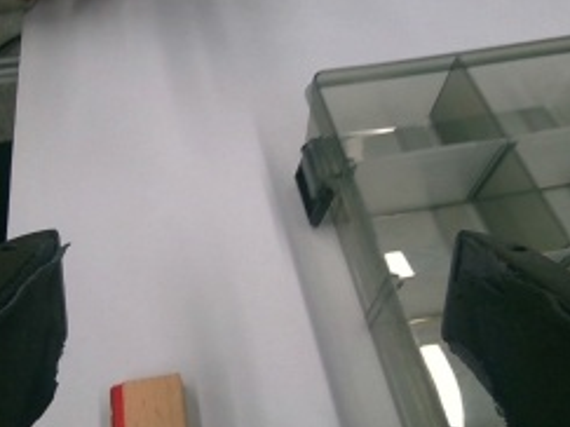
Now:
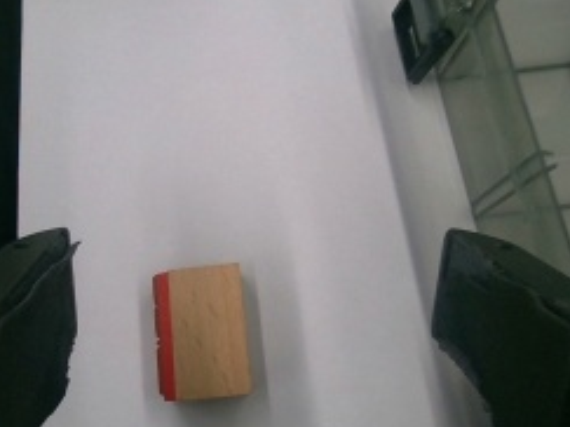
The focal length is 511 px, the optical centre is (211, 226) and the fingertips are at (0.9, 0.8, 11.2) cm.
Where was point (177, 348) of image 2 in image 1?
out of view
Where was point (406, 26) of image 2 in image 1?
[304, 185]
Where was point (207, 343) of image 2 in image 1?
out of view
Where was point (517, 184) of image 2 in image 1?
[382, 301]
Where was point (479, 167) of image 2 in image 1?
[364, 288]
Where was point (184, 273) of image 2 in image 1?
[135, 383]
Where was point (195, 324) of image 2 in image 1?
[144, 426]
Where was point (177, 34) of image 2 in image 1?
[129, 192]
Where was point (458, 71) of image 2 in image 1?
[344, 217]
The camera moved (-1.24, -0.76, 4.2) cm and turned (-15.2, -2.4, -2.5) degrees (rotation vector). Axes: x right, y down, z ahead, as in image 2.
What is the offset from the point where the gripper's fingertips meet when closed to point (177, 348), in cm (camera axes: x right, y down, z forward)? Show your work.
In image 1: out of view, so can't triangulate
Depth ≈ 13.7 cm
Right of the camera = (x - centre x) * depth / focal length = (177 - 211) * 13.7 / 511 = -0.9 cm
Down from the camera = (y - centre y) * depth / focal length = (348 - 226) * 13.7 / 511 = 3.3 cm
Offset = (right, down, depth) - fingertips = (-0.9, 3.3, 13.7) - (0.9, 0.8, 11.2) = (-1.8, 2.5, 2.5) cm
Would closing now pinch that exact spot? no
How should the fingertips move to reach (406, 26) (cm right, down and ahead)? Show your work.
In image 1: (304, 185)
Lens distortion: small
Corrected for the turn = (304, 185) rotated by (15.2, 2.4, 2.5) degrees = (337, 46)
Disparity in x = 337 - 406 = -69 px
Pixels from centre = 337 - 211 = 126 px
Depth = (focal length * move right - pixels from centre * move ahead) / disparity = (511 * (-1.24) - 126 * 4.2) / (-69) = (-633.64 - 529.2) / (-69) = -1162.84 / (-69) = 16.9 cm
Right of the camera = (x - centre x) * depth / focal length = (406 - 211) * 16.9 / 511 = 6.4 cm
Down from the camera = (y - centre y) * depth / focal length = (26 - 226) * 16.9 / 511 = -6.6 cm
Offset = (right, down, depth) - fingertips = (6.4, -6.6, 16.9) - (0.9, 0.8, 11.2) = (5.5, -7.4, 5.7) cm
Would closing now pinch that exact spot? no
